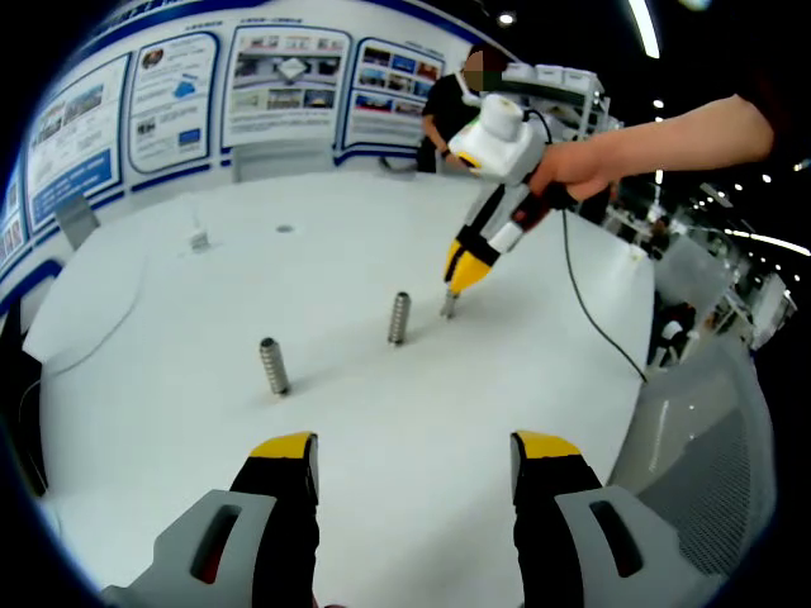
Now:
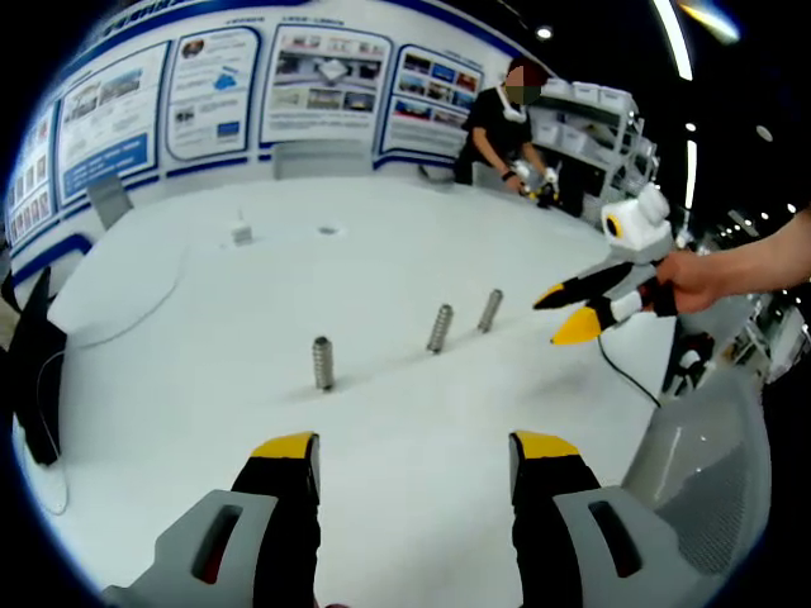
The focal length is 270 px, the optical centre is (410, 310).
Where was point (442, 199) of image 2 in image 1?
[402, 189]
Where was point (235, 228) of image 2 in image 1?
[191, 236]
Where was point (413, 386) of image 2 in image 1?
[375, 383]
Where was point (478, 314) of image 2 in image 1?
[440, 301]
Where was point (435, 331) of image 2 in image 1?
[394, 321]
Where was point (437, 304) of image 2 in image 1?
[394, 293]
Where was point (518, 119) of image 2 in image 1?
[478, 104]
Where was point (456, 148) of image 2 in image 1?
[419, 138]
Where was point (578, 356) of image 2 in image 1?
[551, 336]
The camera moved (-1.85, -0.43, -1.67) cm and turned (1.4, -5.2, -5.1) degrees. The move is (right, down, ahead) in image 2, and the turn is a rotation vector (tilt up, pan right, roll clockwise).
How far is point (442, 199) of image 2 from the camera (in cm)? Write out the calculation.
In image 1: (402, 189)
Lens distortion: too large to triangulate
Estimated depth ≈ 89.4 cm
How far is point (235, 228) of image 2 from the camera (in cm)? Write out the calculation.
In image 1: (191, 236)
Lens distortion: too large to triangulate
Estimated depth ≈ 37.1 cm
